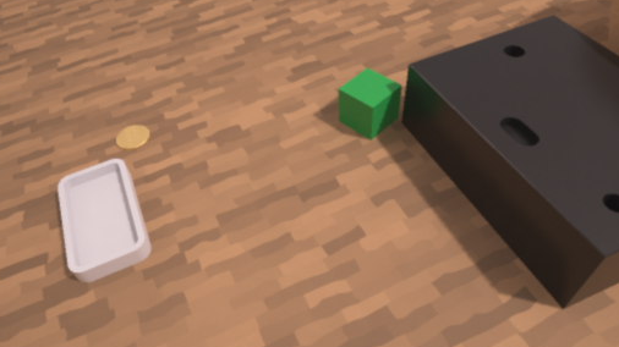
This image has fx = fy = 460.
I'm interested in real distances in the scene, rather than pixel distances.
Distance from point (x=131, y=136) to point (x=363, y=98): 17.2 centimetres
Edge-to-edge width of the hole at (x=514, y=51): 1.3 centimetres
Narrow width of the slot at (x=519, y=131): 1.3 centimetres
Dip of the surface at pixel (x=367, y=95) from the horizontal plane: 1°
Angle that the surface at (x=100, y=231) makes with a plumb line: 90°
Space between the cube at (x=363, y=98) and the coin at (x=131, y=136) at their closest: 14.0 centimetres
